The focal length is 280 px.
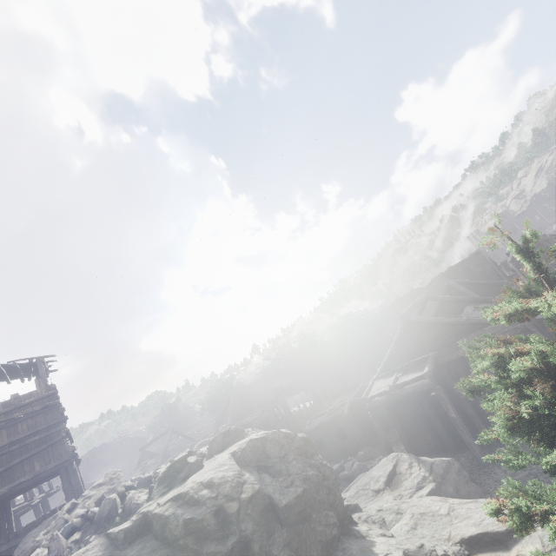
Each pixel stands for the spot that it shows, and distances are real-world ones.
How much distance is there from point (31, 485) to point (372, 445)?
71.5 ft

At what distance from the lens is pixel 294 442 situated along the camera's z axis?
9539 millimetres

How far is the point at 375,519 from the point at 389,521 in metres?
0.50

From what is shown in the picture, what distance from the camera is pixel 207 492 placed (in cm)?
682

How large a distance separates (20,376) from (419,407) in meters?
24.0

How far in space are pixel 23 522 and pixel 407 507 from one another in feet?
221

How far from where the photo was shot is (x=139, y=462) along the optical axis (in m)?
33.9

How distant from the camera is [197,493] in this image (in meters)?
6.90

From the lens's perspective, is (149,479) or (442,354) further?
(442,354)

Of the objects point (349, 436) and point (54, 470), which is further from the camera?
point (349, 436)

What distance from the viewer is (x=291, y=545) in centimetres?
692

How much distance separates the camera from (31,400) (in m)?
14.2

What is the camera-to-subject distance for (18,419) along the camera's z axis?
44.9ft

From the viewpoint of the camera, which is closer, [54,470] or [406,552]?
[406,552]

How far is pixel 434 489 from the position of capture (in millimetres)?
11922

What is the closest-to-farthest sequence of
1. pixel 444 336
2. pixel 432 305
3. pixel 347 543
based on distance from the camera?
pixel 347 543, pixel 444 336, pixel 432 305

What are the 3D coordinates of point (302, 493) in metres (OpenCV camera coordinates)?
(0.70, 6.06, 7.80)

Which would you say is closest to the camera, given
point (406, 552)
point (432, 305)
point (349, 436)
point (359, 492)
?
point (406, 552)

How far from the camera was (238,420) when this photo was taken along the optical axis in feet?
102

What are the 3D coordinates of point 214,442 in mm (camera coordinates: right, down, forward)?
(-2378, 6130, 10352)

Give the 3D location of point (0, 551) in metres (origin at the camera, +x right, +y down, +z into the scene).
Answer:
(-11.21, 11.03, 11.23)

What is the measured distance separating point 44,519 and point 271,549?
12.4 metres

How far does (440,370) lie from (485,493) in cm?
592
